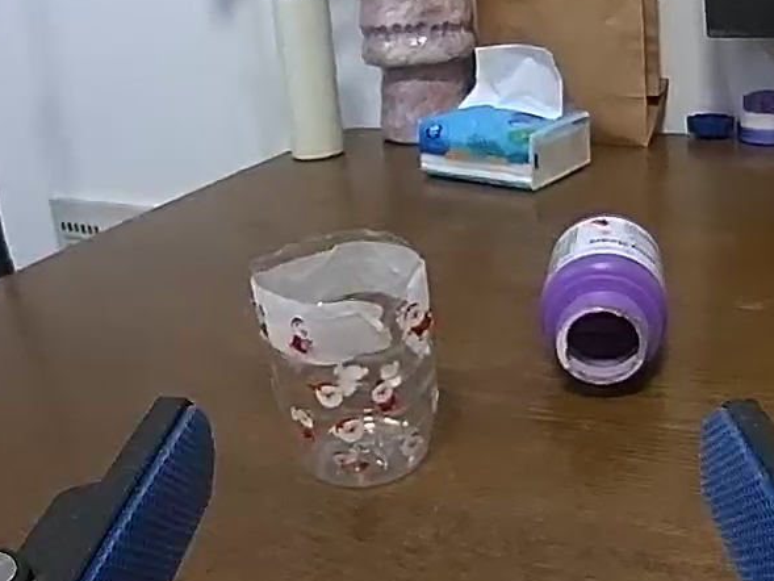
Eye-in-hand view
Tell me how wide the cup @ (x=341, y=308) is.

Approximately 6.5 cm

depth of the purple-labelled container @ (x=603, y=291)

Approximately 36.8 cm

Depth estimate for the cup @ (x=341, y=308), please.

Approximately 29.3 cm

